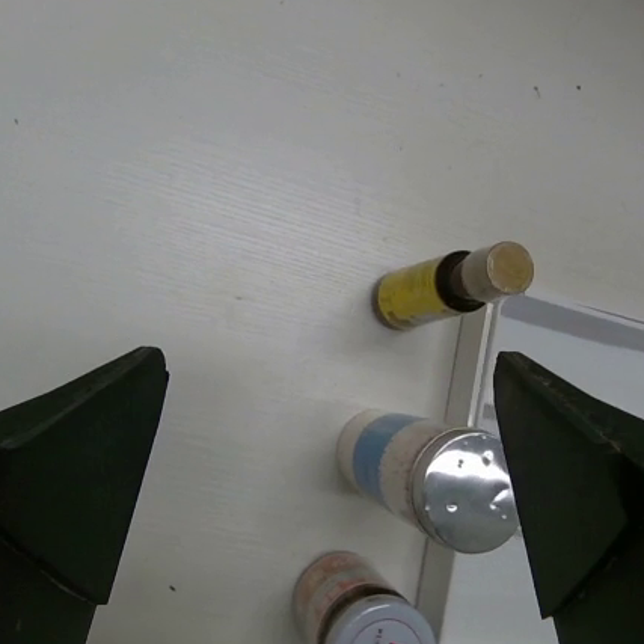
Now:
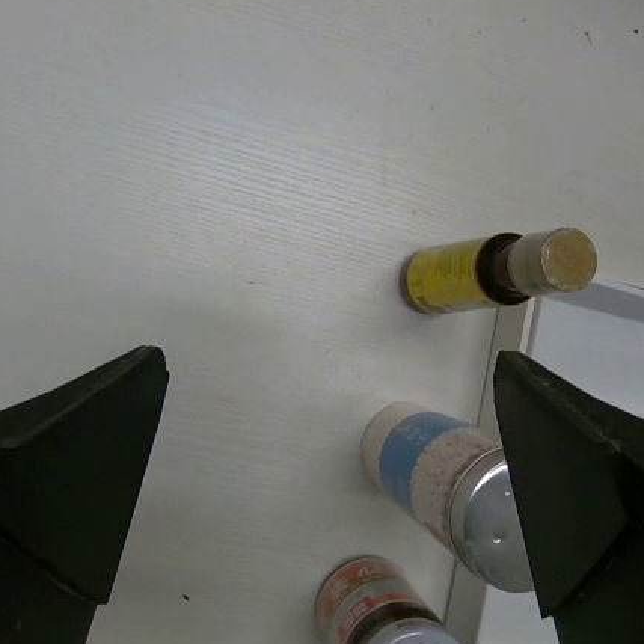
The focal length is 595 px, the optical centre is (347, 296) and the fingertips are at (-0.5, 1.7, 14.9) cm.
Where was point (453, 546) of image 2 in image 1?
[416, 519]
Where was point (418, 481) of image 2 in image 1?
[385, 466]
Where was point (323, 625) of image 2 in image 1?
[300, 611]
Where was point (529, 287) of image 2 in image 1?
[479, 293]
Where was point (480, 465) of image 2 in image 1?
[437, 442]
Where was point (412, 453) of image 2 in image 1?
[381, 444]
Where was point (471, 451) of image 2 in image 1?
[430, 433]
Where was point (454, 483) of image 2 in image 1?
[415, 460]
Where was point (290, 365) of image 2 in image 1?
[272, 374]
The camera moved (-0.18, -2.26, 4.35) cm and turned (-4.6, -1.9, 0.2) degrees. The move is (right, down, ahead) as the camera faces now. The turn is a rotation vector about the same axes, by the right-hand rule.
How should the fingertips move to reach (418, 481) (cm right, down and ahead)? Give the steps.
Same point in image 1: (385, 466)
Lens distortion: small
With the camera's turn undone = (385, 466) rotated by (4.6, 1.9, -0.2) degrees = (404, 416)
Parallax in y = 416 − 481 = -65 px
Pixels from centre = 416 − 296 = 120 px
Depth = (focal length × move down − pixels from centre × move ahead) / parallax = (595 × (-2.26) − 120 × 4.35) / (-65) = (-1344.7 − 522) / (-65) = -1866.7 / (-65) = 28.7 cm
Right of the camera = (x − centre x) × depth / focal length = (418 − 347) × 28.7 / 595 = 3.4 cm
Down from the camera = (y − centre y) × depth / focal length = (481 − 296) × 28.7 / 595 = 8.9 cm
From the fingertips = (right, down, depth) − fingertips = (3.4, 8.9, 28.7) − (-0.5, 1.7, 14.9) = (3.9, 7.2, 13.8) cm
Between the fingers? no
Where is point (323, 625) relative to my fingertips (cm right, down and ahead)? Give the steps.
Same point in image 1: (300, 611)
Lens distortion: small
With the camera's turn undone = (300, 611) rotated by (4.6, 1.9, -0.2) degrees = (322, 552)
Parallax in y = 552 − 625 = -73 px
Pixels from centre = 552 − 296 = 256 px
Depth = (focal length × move down − pixels from centre × move ahead) / parallax = (595 × (-2.26) − 256 × 4.35) / (-73) = (-1344.7 − 1113.6) / (-73) = -2458.3 / (-73) = 33.7 cm
Right of the camera ≈ -1.4 cm
Down from the camera ≈ 18.9 cm
From the fingertips = (right, down, depth) − fingertips = (-1.4, 18.9, 33.7) − (-0.5, 1.7, 14.9) = (-0.9, 17.2, 18.8) cm
Between the fingers? no
